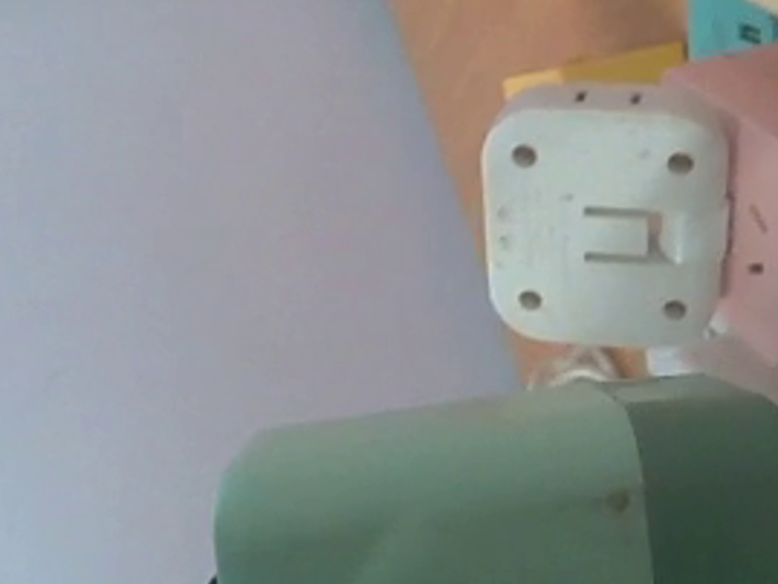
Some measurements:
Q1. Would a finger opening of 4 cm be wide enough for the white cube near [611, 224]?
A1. Nope.

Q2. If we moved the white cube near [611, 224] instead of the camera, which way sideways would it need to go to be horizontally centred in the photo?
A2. Left.

